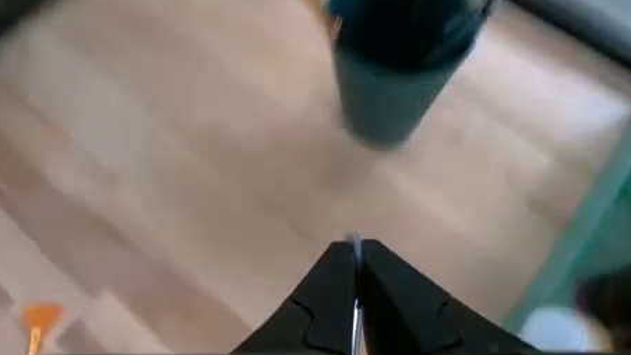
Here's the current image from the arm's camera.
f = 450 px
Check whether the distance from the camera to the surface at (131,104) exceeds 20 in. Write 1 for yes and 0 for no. 0
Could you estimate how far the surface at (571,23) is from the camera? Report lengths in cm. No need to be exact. 35 cm
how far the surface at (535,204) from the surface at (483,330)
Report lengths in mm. 281 mm
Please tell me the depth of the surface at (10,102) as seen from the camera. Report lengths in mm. 347 mm
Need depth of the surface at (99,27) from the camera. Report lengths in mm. 373 mm
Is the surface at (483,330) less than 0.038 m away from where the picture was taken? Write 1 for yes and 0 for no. 0
